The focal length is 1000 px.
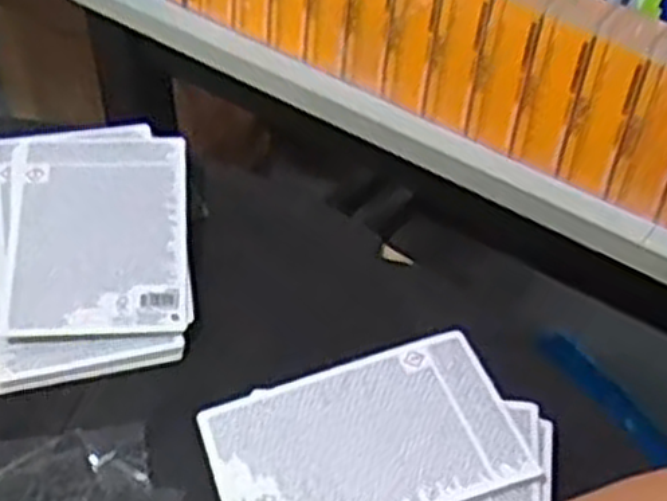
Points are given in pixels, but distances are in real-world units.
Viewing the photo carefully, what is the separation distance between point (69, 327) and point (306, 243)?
17.2 cm

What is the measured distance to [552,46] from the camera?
2.216ft

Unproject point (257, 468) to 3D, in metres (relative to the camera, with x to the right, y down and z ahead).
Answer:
(-0.043, 0.121, 0.552)

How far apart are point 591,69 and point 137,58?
46.2cm

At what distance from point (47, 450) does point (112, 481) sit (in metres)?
0.05

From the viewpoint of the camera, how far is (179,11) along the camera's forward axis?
2.897 feet

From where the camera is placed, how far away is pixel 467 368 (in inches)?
23.27

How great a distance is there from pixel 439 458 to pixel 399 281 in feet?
0.58

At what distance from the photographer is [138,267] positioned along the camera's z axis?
2.128 ft

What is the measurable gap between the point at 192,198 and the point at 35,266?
4.88 inches

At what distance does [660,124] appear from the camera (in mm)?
662

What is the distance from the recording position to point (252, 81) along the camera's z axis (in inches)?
33.40

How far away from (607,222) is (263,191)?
0.24 m

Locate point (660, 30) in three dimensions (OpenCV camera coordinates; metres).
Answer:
(0.213, -0.143, 0.662)

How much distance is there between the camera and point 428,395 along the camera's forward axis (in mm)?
578

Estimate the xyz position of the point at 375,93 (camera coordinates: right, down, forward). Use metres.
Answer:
(0.033, -0.123, 0.797)

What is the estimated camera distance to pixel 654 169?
0.69 m

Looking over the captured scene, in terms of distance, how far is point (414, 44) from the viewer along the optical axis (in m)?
0.75
